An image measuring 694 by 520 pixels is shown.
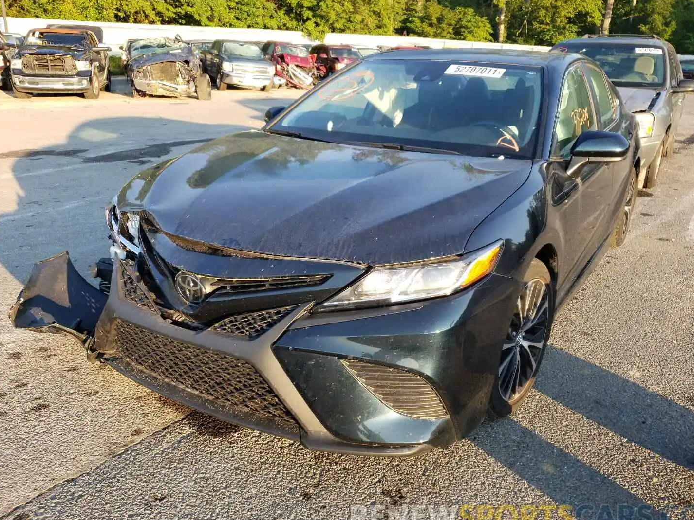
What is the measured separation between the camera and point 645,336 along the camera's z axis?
385cm

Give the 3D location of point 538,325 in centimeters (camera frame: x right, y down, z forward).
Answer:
(92, 31, 306)

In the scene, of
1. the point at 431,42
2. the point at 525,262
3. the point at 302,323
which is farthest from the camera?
the point at 431,42

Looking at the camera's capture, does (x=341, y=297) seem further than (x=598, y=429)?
No

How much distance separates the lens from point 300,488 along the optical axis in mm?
2465

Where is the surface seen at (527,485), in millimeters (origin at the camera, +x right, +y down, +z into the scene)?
(712, 888, 2510)

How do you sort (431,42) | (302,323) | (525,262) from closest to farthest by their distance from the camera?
(302,323)
(525,262)
(431,42)

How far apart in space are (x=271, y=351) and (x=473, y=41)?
5113cm

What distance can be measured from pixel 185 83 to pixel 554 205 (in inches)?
609

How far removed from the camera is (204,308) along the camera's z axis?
2351 mm

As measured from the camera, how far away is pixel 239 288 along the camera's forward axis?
91.6 inches

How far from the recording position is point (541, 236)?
9.15 feet

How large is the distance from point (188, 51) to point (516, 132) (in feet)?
50.9

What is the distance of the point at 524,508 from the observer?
239 centimetres

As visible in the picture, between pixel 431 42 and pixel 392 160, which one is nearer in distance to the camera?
pixel 392 160

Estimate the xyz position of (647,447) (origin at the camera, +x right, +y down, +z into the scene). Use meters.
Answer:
(1.31, 0.82, 2.77)

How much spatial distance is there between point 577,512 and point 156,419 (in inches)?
70.7

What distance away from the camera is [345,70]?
170 inches

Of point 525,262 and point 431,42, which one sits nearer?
point 525,262

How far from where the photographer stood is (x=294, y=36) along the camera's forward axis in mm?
39932

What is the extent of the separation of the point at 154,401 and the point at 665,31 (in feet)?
191

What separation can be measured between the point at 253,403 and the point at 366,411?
1.40 ft

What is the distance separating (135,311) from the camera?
2.55m
